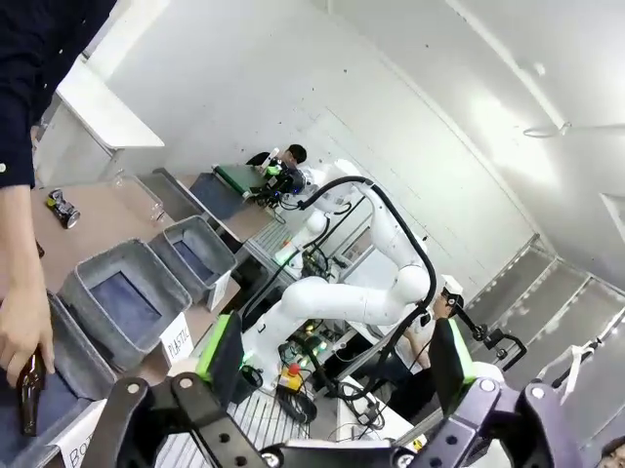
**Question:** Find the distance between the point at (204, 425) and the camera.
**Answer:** 0.08 m

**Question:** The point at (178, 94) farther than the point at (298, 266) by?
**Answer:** 0.71 m

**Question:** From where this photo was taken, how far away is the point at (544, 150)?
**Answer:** 2.19 m

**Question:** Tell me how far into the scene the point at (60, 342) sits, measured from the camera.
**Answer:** 0.50 m

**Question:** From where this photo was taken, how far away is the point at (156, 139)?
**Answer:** 1.77 m

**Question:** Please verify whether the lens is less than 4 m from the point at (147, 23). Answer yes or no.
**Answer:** yes

